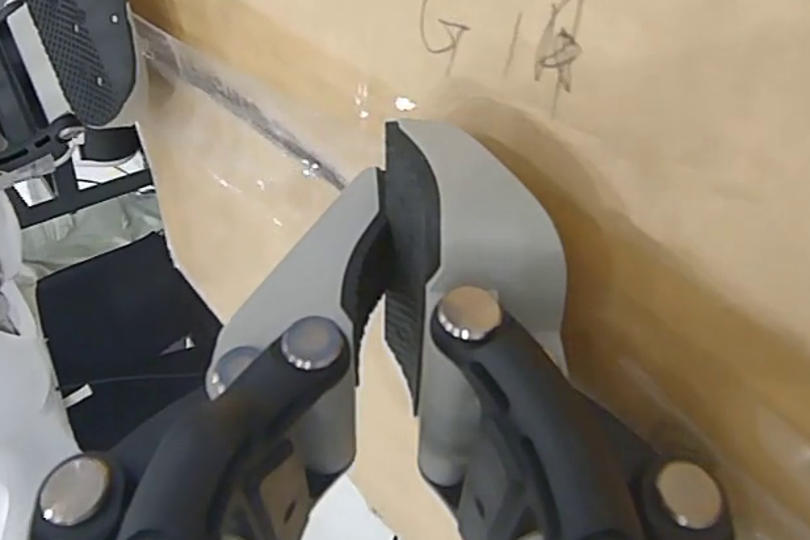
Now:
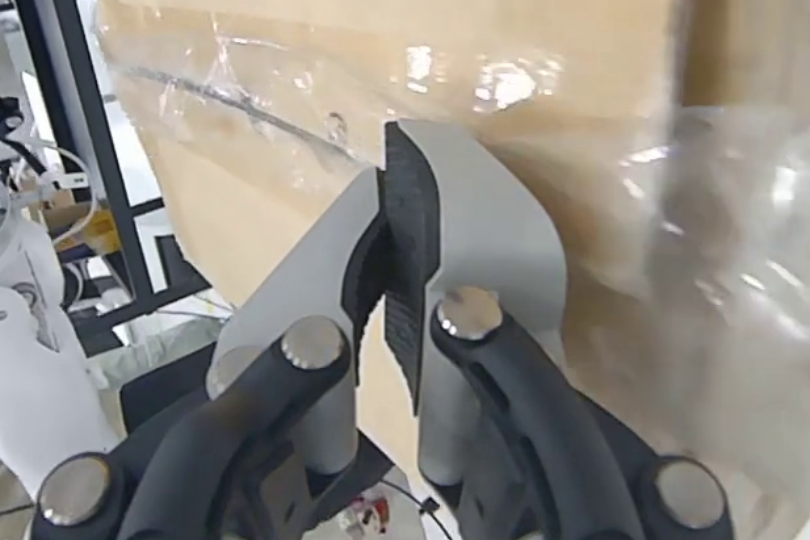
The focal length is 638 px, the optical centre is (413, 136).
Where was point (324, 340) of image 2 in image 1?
on the gripper
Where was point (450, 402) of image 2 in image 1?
on the gripper
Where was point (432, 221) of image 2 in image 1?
on the gripper
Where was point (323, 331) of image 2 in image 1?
on the gripper
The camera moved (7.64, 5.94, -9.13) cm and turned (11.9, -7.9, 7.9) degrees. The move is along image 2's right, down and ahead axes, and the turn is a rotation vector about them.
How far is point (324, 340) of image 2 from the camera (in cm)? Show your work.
Same point in image 1: it moves with the camera, so can't triangulate
Depth by eye ≈ 8.2 cm
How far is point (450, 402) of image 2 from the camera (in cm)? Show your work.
Same point in image 1: it moves with the camera, so can't triangulate
Depth by eye ≈ 8.2 cm
